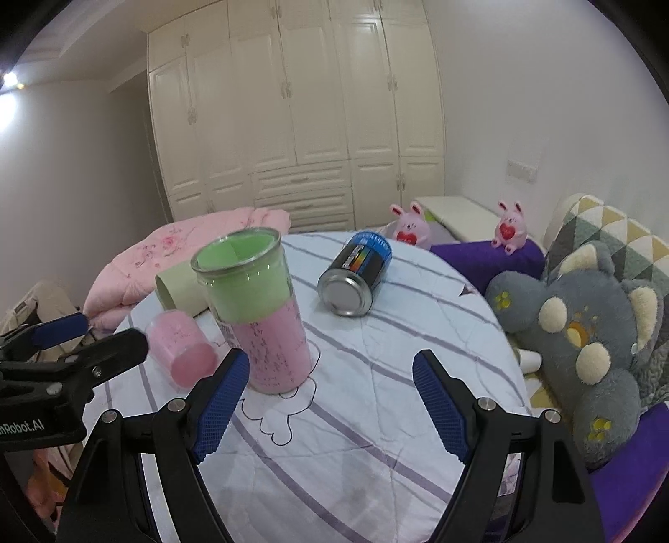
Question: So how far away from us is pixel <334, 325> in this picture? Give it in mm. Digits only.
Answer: 285

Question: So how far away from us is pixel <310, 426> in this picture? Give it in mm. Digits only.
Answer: 182

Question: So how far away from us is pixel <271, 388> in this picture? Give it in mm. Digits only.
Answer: 208

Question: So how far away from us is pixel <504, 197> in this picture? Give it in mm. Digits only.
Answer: 1120

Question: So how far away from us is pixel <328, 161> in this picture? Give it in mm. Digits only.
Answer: 1797

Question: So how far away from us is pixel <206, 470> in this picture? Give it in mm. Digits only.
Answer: 146

